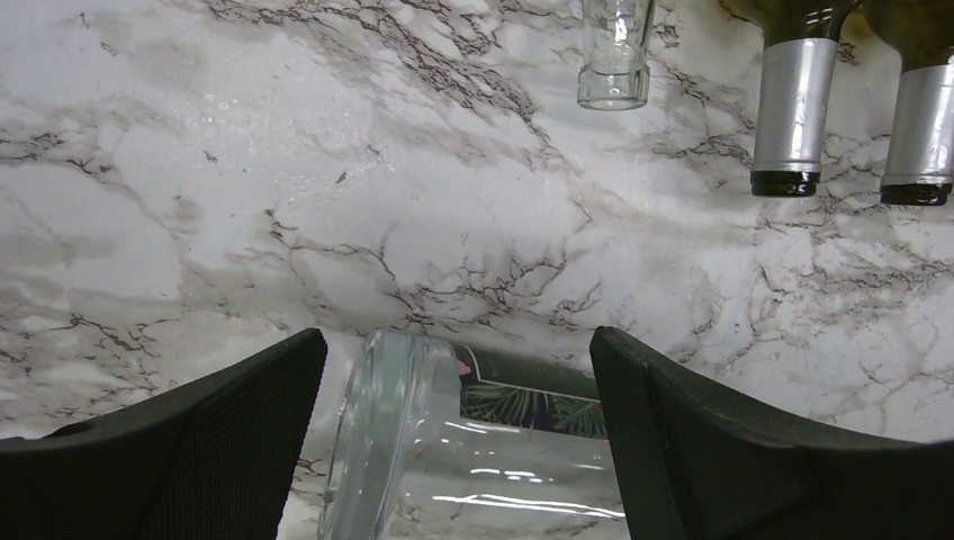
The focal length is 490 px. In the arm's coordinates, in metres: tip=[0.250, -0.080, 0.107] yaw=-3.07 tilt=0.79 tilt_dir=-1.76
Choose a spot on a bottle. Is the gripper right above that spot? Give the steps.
Bottle: at (912, 23)
Spot straight below the gripper: (415, 291)
Gap right in the picture ≈ 0.241 m
Gap up in the picture ≈ 0.131 m
Picture right, in the arm's axes = (cos(yaw), sin(yaw)) = (cos(-3.07), sin(-3.07)) = (-0.997, -0.072)
Picture up, in the arm's axes = (-sin(yaw), cos(yaw)) = (0.072, -0.997)
Move = gap right · picture right + gap up · picture up = 0.241 · (-0.997, -0.072) + 0.131 · (0.072, -0.997) = (-0.231, -0.148) m
Target = tip + move = (0.250, -0.080) + (-0.231, -0.148) = (0.019, -0.228) m
Length of the move = √((-0.231)² + (-0.148)²) = 0.274 m
Lined up (within 0.02 m)? 0.274 ≥ 0.02, so no
